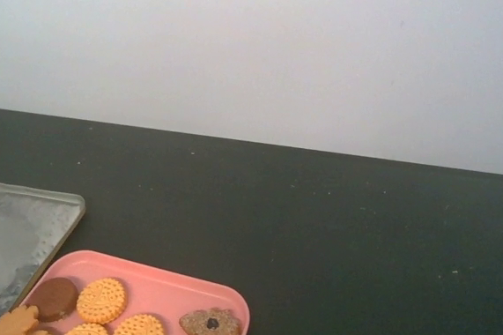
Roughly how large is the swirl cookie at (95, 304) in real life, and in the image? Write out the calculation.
Physical size ~ 4.7 cm
Edge pixels: (78, 313), (124, 290)
Size in the image = sqrt((124 - 78)**2 + (313 - 290)**2) = 51 px
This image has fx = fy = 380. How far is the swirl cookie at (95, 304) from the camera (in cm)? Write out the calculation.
Distance = focal length * physical size / size in the image = 380 * 4.7 / 51 = 35.0 cm
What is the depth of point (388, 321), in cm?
35.5
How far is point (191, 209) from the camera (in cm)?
48.3
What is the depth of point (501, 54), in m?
0.446
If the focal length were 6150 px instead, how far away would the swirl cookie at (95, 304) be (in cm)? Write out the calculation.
Distance = focal length * physical size / size in the image = 6150 * 4.7 / 51 = 566.8 cm
